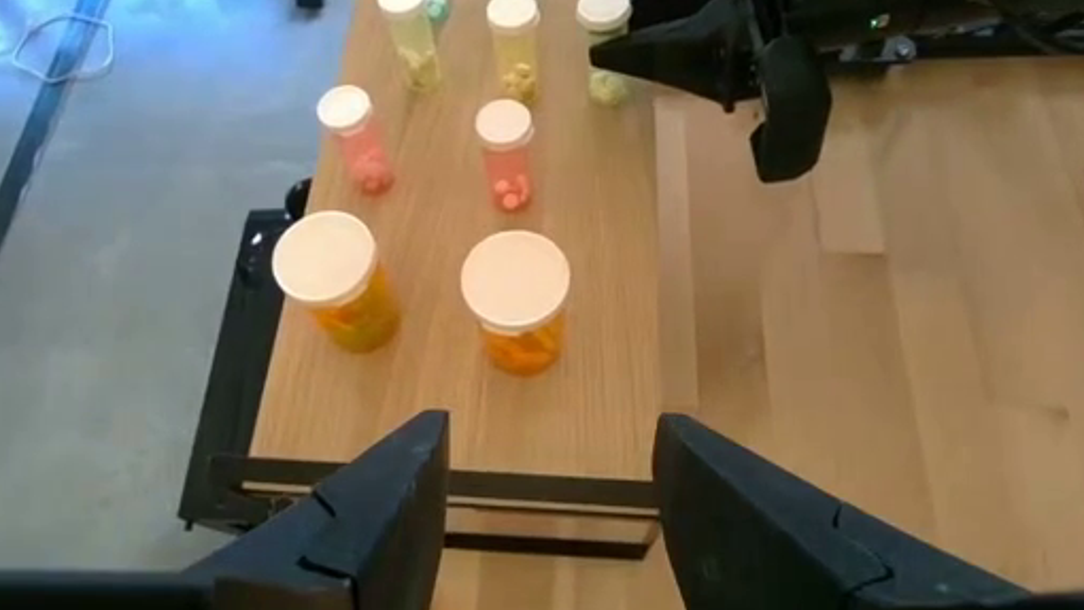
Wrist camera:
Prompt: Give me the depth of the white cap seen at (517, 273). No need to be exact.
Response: 299 mm

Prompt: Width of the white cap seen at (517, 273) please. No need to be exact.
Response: 46 mm

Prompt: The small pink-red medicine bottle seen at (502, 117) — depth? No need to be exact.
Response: 343 mm

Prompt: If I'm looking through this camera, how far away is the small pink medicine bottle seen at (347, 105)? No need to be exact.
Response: 359 mm

